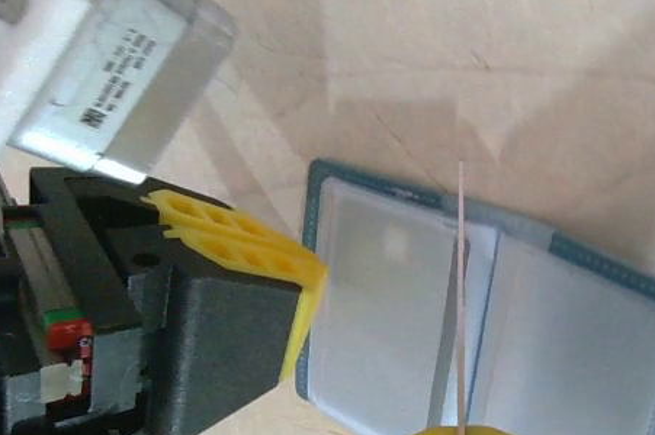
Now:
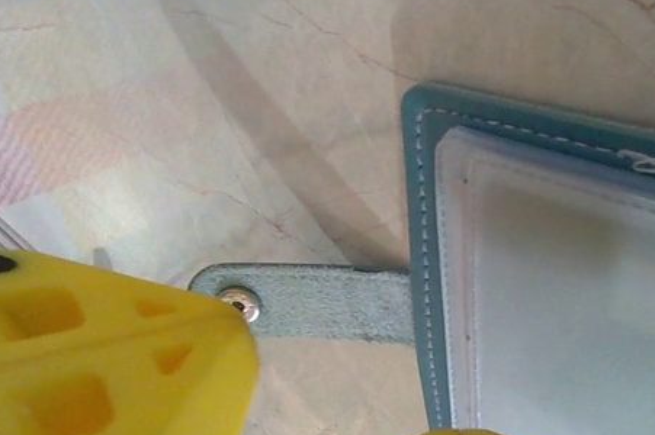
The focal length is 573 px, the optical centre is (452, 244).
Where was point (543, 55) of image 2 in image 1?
[366, 153]
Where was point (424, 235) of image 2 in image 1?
[309, 232]
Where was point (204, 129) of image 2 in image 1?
[185, 180]
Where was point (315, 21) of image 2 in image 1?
[270, 129]
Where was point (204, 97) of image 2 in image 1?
[192, 161]
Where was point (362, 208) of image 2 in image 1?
[277, 224]
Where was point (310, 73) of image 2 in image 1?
[262, 153]
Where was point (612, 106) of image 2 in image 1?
[390, 174]
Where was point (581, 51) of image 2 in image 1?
[380, 152]
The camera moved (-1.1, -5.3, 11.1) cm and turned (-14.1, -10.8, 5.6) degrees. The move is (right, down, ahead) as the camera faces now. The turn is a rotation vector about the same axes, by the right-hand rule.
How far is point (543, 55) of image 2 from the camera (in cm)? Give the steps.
In image 1: (366, 153)
Lens distortion: small
Without the rotation = (366, 153) rotated by (14.1, 10.8, -5.6) degrees = (457, 6)
Disparity in x = 457 − 543 = -86 px
Pixels from centre = 457 − 452 = 5 px
Depth = (focal length × move right − pixels from centre × move ahead) / disparity = (573 × (-1.1) − 5 × 11.1) / (-86) = (-630.3 − 55.5) / (-86) = -685.8 / (-86) = 8.0 cm
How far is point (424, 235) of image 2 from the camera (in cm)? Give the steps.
In image 1: (309, 232)
Lens distortion: small
Without the rotation = (309, 232) rotated by (14.1, 10.8, -5.6) degrees = (410, 99)
Disparity in y = 99 − 235 = -136 px
Pixels from centre = 99 − 244 = -145 px
Depth = (focal length × move down − pixels from centre × move ahead) / disparity = (573 × (-5.3) − (-145) × 11.1) / (-136) = (-3036.9 − (-1609.5)) / (-136) = -1427.4 / (-136) = 10.5 cm
